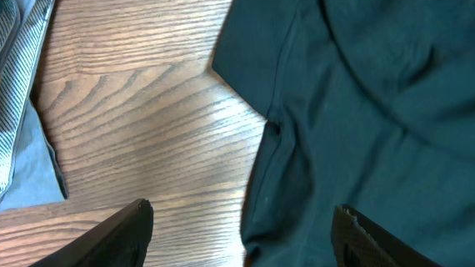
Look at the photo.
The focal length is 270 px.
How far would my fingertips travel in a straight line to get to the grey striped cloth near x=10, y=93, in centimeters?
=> 21.5
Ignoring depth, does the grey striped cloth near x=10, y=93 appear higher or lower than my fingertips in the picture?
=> higher
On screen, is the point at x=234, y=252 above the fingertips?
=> no
